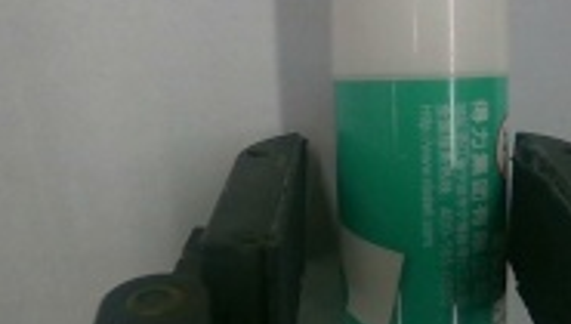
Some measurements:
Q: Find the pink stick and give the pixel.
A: I can't see the pink stick here.
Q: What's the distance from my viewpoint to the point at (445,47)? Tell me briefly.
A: The distance from the camera to the point at (445,47) is 75 millimetres.
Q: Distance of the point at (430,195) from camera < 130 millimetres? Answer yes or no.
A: yes
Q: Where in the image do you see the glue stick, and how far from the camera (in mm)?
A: (421,165), 76 millimetres
